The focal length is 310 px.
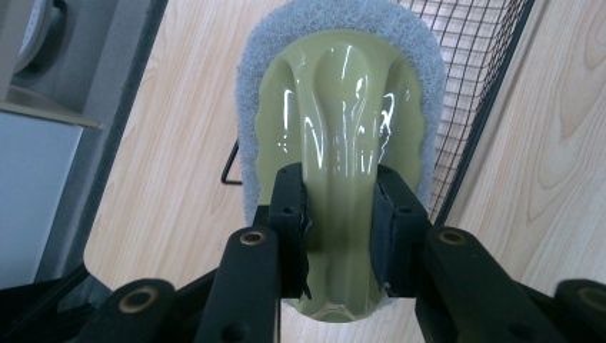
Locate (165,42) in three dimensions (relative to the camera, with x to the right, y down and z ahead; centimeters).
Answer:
(-18.3, -17.1, 40.7)

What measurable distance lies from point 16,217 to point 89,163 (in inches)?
12.60

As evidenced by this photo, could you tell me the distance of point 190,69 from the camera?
1.274ft

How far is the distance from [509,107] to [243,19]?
0.962ft

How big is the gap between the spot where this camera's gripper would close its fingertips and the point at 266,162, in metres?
0.026

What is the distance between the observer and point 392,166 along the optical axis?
4.54 inches

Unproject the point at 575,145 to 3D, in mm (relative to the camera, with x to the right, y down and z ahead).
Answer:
(212, -21, 240)

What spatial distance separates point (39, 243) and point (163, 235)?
1.359 meters

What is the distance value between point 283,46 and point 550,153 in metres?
0.246

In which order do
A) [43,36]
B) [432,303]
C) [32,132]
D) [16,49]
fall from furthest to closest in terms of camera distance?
[43,36], [16,49], [32,132], [432,303]

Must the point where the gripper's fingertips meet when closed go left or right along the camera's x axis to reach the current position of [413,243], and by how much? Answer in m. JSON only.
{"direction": "right", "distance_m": 0.018}

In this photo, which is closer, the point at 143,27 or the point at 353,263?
the point at 353,263

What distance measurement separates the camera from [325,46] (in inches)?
3.57

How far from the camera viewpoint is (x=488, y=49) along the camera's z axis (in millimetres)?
263

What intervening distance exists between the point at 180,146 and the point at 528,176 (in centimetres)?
36.4

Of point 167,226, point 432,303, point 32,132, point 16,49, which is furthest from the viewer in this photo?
point 16,49

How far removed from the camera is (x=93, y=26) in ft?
4.574

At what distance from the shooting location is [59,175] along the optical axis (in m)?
1.289

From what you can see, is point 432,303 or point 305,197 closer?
point 432,303

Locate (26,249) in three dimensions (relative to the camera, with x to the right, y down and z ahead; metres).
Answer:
(-1.155, 0.324, 1.284)

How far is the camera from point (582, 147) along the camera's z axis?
0.238m

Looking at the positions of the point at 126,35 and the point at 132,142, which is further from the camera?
the point at 126,35

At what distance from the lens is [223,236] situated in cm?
35.6

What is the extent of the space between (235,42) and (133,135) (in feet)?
0.621

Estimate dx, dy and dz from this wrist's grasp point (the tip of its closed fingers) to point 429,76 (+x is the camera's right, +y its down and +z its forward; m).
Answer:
(0.039, -0.044, 0.004)

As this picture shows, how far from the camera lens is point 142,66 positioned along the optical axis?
4.170ft

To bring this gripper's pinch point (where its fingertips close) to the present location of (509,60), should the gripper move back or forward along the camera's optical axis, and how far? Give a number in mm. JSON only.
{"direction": "forward", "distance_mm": 74}
